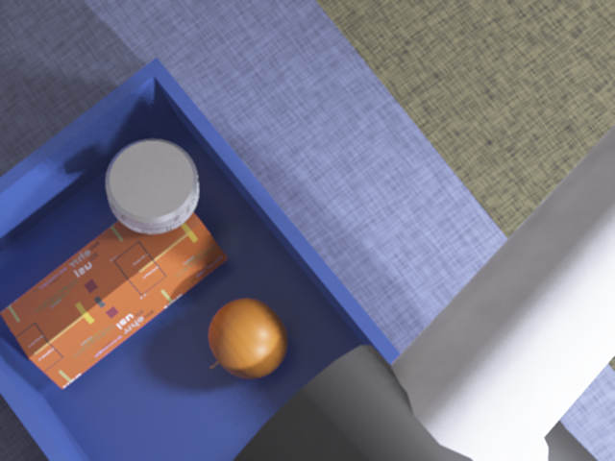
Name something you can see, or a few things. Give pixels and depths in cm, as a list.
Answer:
- can (152, 186): 138.6 cm

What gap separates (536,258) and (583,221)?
0.107 feet

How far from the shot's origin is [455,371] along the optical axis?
0.74m

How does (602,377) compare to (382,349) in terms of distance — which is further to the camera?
(602,377)

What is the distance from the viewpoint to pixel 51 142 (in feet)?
4.62

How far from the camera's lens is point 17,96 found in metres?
1.55

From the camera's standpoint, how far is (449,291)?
145.8 cm

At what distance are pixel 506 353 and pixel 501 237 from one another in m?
0.73

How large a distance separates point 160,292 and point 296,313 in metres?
0.13

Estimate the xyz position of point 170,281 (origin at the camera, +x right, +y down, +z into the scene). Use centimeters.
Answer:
(-13.0, 4.9, 143.4)

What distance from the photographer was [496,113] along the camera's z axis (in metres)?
2.25

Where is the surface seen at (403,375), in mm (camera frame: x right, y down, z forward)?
(47, 72, 751)

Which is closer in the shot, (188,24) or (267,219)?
(267,219)

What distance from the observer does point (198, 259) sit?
4.712 ft

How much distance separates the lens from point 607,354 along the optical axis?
782mm

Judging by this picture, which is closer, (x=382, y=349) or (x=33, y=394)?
(x=382, y=349)

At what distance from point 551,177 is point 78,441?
100.1 cm

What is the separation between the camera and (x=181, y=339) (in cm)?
147.0
